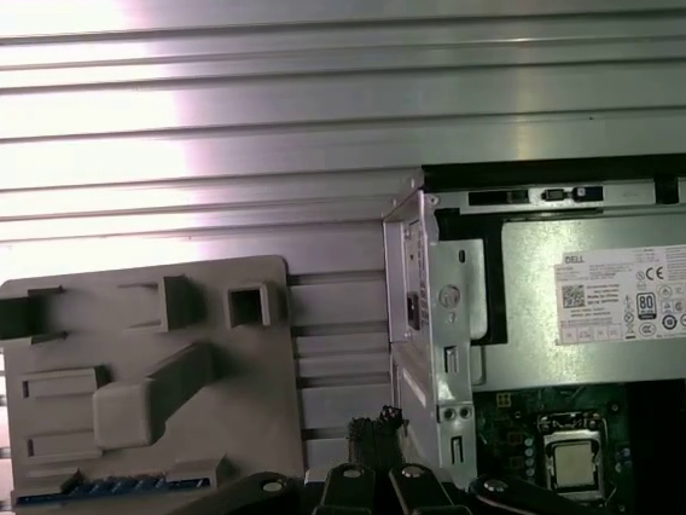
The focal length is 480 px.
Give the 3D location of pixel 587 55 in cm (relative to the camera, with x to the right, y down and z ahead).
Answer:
(19.7, -16.3, 38.0)

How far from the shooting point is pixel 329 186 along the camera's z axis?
0.372m

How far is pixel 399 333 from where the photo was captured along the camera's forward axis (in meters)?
0.359

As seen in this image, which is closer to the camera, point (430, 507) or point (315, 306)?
point (430, 507)

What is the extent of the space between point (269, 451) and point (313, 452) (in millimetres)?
33

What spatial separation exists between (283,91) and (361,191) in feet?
0.328

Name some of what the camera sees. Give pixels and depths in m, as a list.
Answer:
- grey holder (246,415): 0.362 m

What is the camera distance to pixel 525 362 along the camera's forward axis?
0.710 ft

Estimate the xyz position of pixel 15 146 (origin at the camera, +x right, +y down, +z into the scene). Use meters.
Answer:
(-0.256, -0.086, 0.369)

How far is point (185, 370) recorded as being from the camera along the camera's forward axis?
0.998ft

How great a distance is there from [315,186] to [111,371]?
20.8 centimetres

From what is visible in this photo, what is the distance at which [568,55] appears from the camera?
1.244 ft

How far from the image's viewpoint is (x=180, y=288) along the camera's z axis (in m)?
0.352

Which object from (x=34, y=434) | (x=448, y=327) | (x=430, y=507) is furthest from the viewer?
(x=34, y=434)

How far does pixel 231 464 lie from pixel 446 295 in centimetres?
24.7

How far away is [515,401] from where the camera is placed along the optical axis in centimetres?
35.8

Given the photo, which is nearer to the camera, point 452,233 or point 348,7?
point 452,233

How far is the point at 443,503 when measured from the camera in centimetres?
10.6
